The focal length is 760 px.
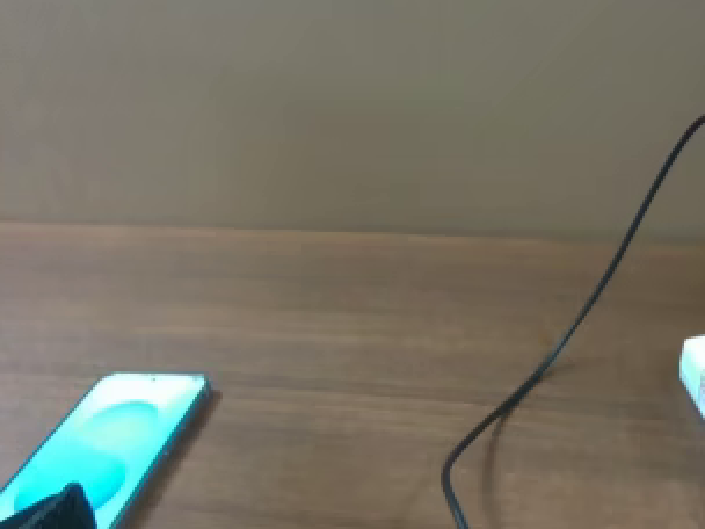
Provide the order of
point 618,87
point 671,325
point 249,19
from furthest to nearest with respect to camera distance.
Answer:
point 249,19 > point 618,87 > point 671,325

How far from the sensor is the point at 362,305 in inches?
21.42

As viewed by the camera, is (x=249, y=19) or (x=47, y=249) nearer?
(x=249, y=19)

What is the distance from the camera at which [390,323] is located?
516 millimetres

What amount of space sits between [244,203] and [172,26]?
0.514 feet

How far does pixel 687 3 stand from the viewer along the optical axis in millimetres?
525

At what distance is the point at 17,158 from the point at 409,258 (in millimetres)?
374

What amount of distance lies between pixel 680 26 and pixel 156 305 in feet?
1.44

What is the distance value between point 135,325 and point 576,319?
0.30 metres

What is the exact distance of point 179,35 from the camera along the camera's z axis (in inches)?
24.95

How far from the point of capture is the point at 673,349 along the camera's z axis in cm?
45.6

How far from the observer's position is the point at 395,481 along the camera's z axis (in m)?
0.38

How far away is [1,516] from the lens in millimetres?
377

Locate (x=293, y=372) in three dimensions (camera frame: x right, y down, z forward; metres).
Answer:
(-0.034, 0.066, 0.474)

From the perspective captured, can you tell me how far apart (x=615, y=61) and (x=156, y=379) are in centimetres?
39.8

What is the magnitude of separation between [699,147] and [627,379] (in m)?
0.24

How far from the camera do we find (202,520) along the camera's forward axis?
366 mm

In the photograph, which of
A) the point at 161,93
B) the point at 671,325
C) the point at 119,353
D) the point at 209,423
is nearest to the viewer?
the point at 209,423

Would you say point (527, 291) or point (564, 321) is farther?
point (527, 291)

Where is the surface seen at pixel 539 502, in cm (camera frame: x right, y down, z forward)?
(9.0, 11.4, 35.2)

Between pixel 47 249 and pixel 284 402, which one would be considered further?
pixel 47 249

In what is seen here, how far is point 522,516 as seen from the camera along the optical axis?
1.128ft

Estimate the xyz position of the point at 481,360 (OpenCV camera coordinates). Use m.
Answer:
(0.081, 0.060, 0.464)
